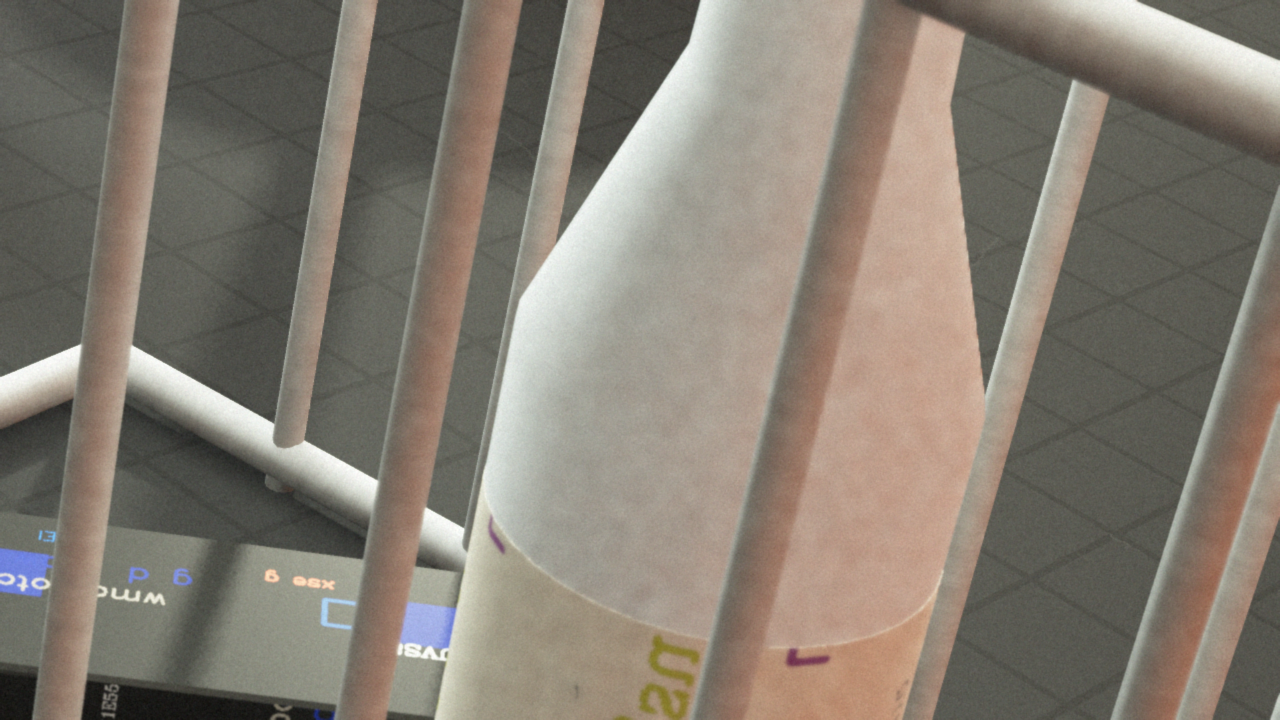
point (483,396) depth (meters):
0.68
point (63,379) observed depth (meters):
0.63
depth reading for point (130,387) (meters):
0.64
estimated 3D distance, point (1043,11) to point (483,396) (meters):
0.38
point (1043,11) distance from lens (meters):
0.31
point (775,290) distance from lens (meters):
0.38
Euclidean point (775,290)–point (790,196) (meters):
0.01
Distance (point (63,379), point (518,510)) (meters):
0.25
